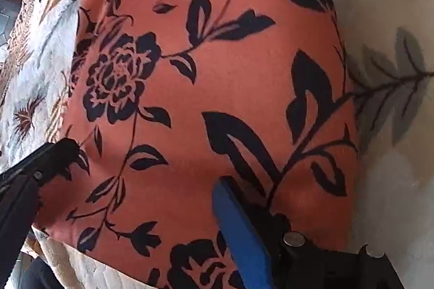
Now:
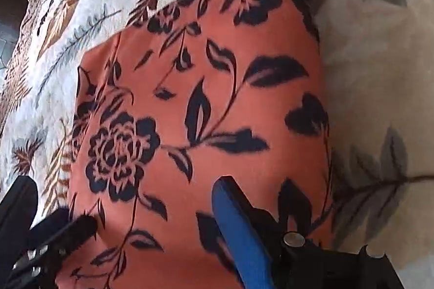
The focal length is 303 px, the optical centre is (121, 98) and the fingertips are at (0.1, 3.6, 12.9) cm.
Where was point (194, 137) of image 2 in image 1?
[196, 38]
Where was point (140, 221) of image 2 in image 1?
[141, 136]
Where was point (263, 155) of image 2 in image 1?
[269, 32]
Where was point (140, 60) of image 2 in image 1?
out of view
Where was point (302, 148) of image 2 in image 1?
[309, 20]
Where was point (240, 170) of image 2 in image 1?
[246, 52]
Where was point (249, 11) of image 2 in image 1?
out of view
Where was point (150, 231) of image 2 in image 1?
[153, 144]
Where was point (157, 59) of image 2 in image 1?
out of view
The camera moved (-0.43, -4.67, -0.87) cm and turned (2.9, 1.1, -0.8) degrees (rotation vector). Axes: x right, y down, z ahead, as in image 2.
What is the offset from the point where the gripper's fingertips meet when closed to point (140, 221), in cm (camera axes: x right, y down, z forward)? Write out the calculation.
Same point in image 1: (141, 136)
Lens distortion: too large to triangulate
Depth by eye: about 17.9 cm
Right of the camera: about 1.2 cm
Down from the camera: about 7.8 cm
From the fingertips = (right, down, depth) - fingertips = (1.2, 7.8, 17.9) - (0.1, 3.6, 12.9) = (1.1, 4.2, 5.0) cm
Would the fingertips close on that exact spot? no
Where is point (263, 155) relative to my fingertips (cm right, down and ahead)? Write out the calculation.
Same point in image 1: (269, 32)
Lens distortion: too large to triangulate
Depth by eye: about 12.4 cm
Right of the camera: about 6.4 cm
Down from the camera: about 2.6 cm
From the fingertips = (right, down, depth) - fingertips = (6.4, 2.6, 12.4) - (0.1, 3.6, 12.9) = (6.3, -1.0, -0.5) cm
Would the fingertips close on that exact spot? no
